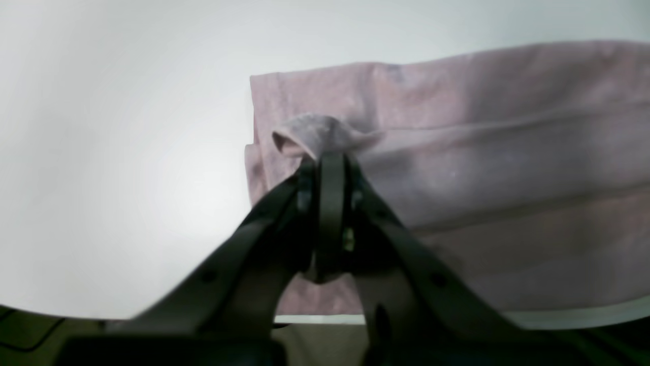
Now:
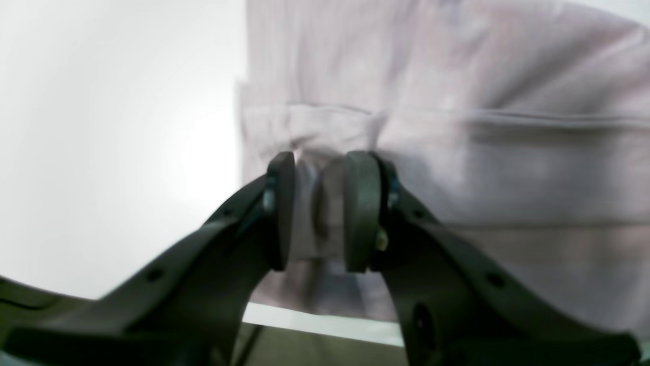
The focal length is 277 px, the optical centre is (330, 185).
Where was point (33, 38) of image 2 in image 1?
[15, 99]
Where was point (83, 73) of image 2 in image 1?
[62, 126]
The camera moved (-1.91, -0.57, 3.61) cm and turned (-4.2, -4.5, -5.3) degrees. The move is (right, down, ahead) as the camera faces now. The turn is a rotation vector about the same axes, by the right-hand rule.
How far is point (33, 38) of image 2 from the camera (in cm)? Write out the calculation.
In image 1: (15, 99)
Lens distortion: too large to triangulate
Depth ≈ 15.2 cm
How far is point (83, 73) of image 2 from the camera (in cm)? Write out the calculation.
In image 1: (62, 126)
Lens distortion: small
Corrected for the turn = (62, 126) rotated by (4.2, 4.5, 5.3) degrees = (103, 87)
Parallax in x = 103 - 83 = 20 px
Pixels from centre = 103 - 330 = -227 px
Depth = (focal length · move right - pixels from centre · move ahead) / parallax = (277 · (-1.91) - (-227) · 3.61) / 20 = (-529.07 - (-819.47)) / 20 = 290.4 / 20 = 14.5 cm
